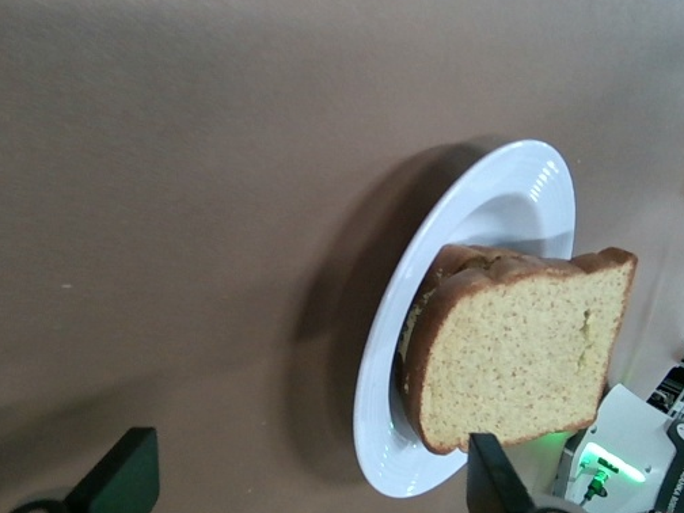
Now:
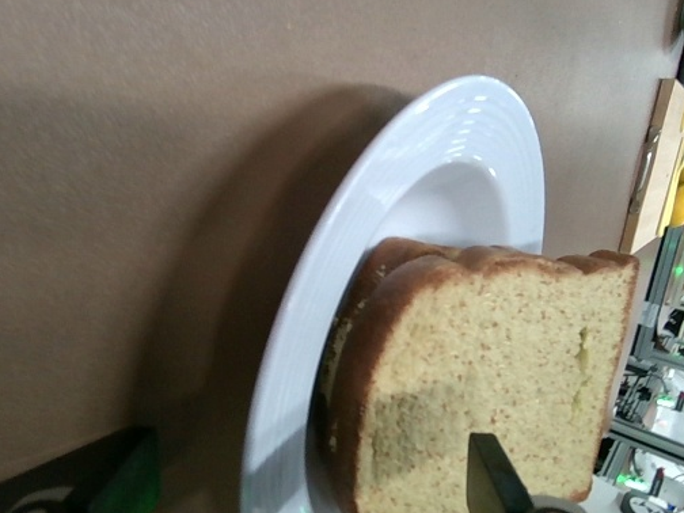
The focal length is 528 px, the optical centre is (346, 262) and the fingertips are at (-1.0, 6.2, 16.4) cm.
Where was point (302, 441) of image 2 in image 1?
[388, 382]
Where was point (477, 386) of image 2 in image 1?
[501, 353]
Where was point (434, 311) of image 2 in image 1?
[471, 309]
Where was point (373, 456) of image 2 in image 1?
[431, 396]
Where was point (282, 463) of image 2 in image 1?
[377, 394]
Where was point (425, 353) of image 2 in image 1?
[465, 335]
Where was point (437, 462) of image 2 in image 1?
[474, 400]
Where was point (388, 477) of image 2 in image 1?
[441, 408]
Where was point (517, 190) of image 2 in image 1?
[550, 205]
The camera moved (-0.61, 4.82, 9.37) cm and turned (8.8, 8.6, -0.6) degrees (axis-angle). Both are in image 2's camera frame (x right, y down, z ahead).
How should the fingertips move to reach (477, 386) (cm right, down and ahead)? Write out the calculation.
Match in image 1: (501, 353)
Lens distortion: small
Without the rotation = (501, 353) rotated by (-8.8, -8.6, 0.6) degrees = (421, 436)
Parallax in x = 421 - 477 = -56 px
Pixels from centre = 421 - 346 = 75 px
Depth = (focal length * move right - pixels from centre * move ahead) / parallax = (528 * (-0.61) - 75 * 9.37) / (-56) = (-322.08 - 702.75) / (-56) = -1024.83 / (-56) = 18.3 cm
Right of the camera = (x - centre x) * depth / focal length = (477 - 346) * 18.3 / 528 = 4.5 cm
Down from the camera = (y - centre y) * depth / focal length = (386 - 262) * 18.3 / 528 = 4.3 cm
Offset = (right, down, depth) - fingertips = (4.5, 4.3, 18.3) - (-1.0, 6.2, 16.4) = (5.5, -1.9, 1.9) cm
Between the fingers? no
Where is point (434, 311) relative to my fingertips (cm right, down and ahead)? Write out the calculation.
Match in image 1: (471, 309)
Lens distortion: small
Without the rotation = (471, 309) rotated by (-8.8, -8.6, 0.6) degrees = (391, 391)
Parallax in y = 391 - 311 = 80 px
Pixels from centre = 391 - 262 = 129 px
Depth = (focal length * move down - pixels from centre * move ahead) / parallax = (528 * 4.82 - 129 * 9.37) / 80 = (2544.96 - 1208.73) / 80 = 1336.23 / 80 = 16.7 cm
Right of the camera = (x - centre x) * depth / focal length = (434 - 346) * 16.7 / 528 = 2.8 cm
Down from the camera = (y - centre y) * depth / focal length = (311 - 262) * 16.7 / 528 = 1.5 cm
Offset = (right, down, depth) - fingertips = (2.8, 1.5, 16.7) - (-1.0, 6.2, 16.4) = (3.8, -4.7, 0.3) cm
Between the fingers? no
